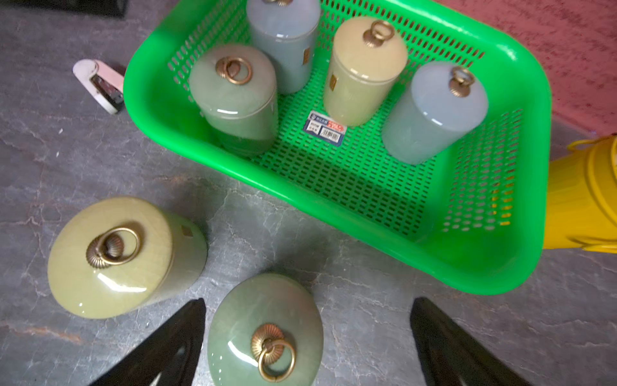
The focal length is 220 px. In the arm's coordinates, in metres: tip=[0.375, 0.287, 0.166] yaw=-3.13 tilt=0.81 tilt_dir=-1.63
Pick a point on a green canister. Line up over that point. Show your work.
Green canister: at (267, 331)
Going straight down, the gripper lands at: (299, 297)
Error right in the image ≈ -0.022 m
Error up in the image ≈ -0.018 m
Image right, in the arm's axes = (cos(yaw), sin(yaw)) = (cos(-3.13), sin(-3.13)) = (-1.000, -0.012)
Image up, in the arm's axes = (-sin(yaw), cos(yaw)) = (0.012, -1.000)
Move = error right × image right + error up × image up = -0.022 × (-1.000, -0.012) + (-0.018) × (0.012, -1.000) = (0.022, 0.018) m
New position = tip + move = (0.375, 0.287) + (0.022, 0.018) = (0.397, 0.305) m
Length of the move = √(0.022² + 0.018²) = 0.028 m
Already lined up (within 0.02 m)? 0.028 ≥ 0.02, so no
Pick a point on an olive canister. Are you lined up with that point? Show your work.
Olive canister: at (110, 257)
Going straight down, the gripper lands at: (299, 297)
Error right in the image ≈ -0.128 m
Error up in the image ≈ 0.023 m
Image right, in the arm's axes = (cos(yaw), sin(yaw)) = (cos(-3.13), sin(-3.13)) = (-1.000, -0.012)
Image up, in the arm's axes = (-sin(yaw), cos(yaw)) = (0.012, -1.000)
Move = error right × image right + error up × image up = -0.128 × (-1.000, -0.012) + 0.023 × (0.012, -1.000) = (0.128, -0.021) m
New position = tip + move = (0.375, 0.287) + (0.128, -0.021) = (0.503, 0.266) m
Length of the move = √(0.128² + (-0.021)²) = 0.130 m
Lined up (within 0.02 m)? 0.130 ≥ 0.02, so no
